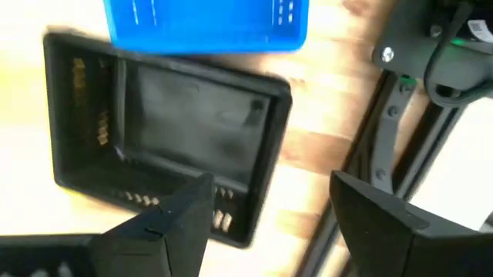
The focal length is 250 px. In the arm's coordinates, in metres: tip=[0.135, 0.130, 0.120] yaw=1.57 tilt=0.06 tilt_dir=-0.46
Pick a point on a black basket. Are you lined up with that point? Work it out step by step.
Black basket: pixel (166, 138)
Spot straight below the gripper: (265, 99)
Gap right in the picture ≈ -0.099 m
Gap up in the picture ≈ -0.040 m
Picture right, in the arm's axes = (cos(yaw), sin(yaw)) = (cos(1.57), sin(1.57)) = (0.001, 1.000)
Picture up, in the arm's axes = (-sin(yaw), cos(yaw)) = (-1.000, 0.001)
Move = gap right × picture right + gap up × picture up = -0.099 × (0.001, 1.000) + (-0.040) × (-1.000, 0.001) = (0.040, -0.099) m
New position = tip + move = (0.135, 0.130) + (0.040, -0.099) = (0.175, 0.031) m
Length of the move = √(0.040² + (-0.099)²) = 0.107 m
Lined up (within 0.02 m)? 0.107 ≥ 0.02, so no
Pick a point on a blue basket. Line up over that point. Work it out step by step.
Blue basket: pixel (209, 24)
Spot straight below the gripper: (265, 99)
Gap right in the picture ≈ -0.050 m
Gap up in the picture ≈ 0.065 m
Picture right, in the arm's axes = (cos(yaw), sin(yaw)) = (cos(1.57), sin(1.57)) = (0.001, 1.000)
Picture up, in the arm's axes = (-sin(yaw), cos(yaw)) = (-1.000, 0.001)
Move = gap right × picture right + gap up × picture up = -0.050 × (0.001, 1.000) + 0.065 × (-1.000, 0.001) = (-0.065, -0.050) m
New position = tip + move = (0.135, 0.130) + (-0.065, -0.050) = (0.070, 0.080) m
Length of the move = √((-0.065)² + (-0.050)²) = 0.082 m
Lined up to begin with (within 0.02 m)? 0.082 ≥ 0.02, so no
